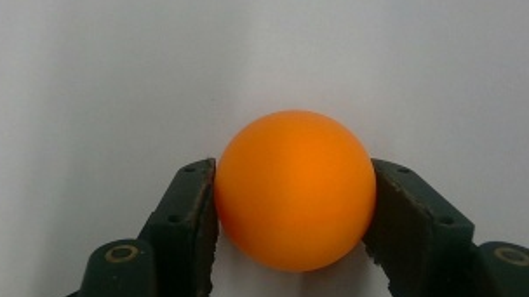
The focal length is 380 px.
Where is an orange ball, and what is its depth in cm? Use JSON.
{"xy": [293, 172], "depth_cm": 7.3}
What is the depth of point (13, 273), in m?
0.123
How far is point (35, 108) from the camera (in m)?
0.131
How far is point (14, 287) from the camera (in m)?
0.122
